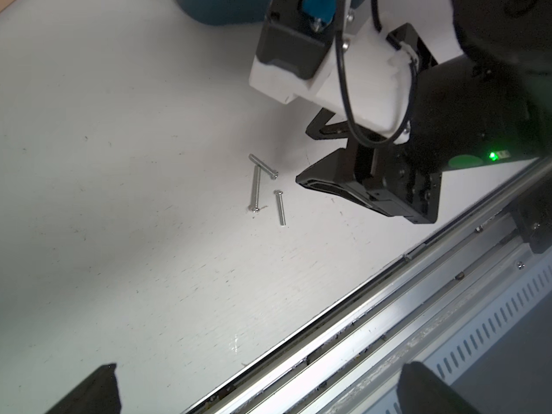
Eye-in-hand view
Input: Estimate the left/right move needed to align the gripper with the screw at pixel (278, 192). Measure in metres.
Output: right by 0.015
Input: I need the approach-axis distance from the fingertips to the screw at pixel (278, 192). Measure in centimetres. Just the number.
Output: 21.2
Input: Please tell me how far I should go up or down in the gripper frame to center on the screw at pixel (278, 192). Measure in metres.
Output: down by 0.030
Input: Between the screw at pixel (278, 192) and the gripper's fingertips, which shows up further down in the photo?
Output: the gripper's fingertips
